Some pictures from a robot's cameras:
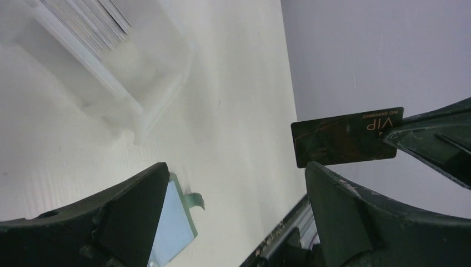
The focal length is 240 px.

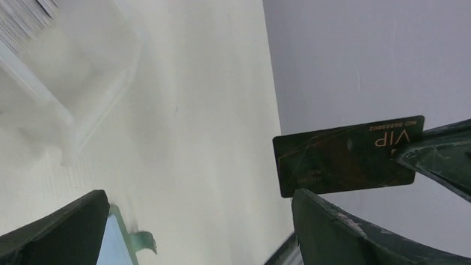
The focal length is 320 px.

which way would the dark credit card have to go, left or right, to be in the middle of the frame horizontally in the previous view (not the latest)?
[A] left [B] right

A

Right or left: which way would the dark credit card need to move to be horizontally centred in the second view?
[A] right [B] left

B

